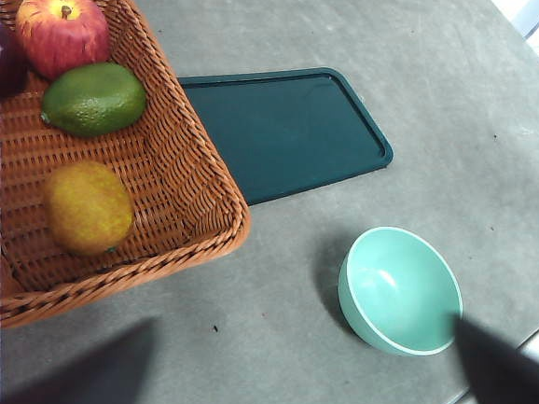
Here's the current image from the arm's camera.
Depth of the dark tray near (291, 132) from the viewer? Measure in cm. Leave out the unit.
48.7
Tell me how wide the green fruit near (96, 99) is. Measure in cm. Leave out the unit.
5.3
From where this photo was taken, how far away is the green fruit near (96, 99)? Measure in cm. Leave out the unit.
33.6
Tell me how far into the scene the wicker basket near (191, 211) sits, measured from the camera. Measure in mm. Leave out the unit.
359
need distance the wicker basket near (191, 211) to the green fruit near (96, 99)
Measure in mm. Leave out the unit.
114
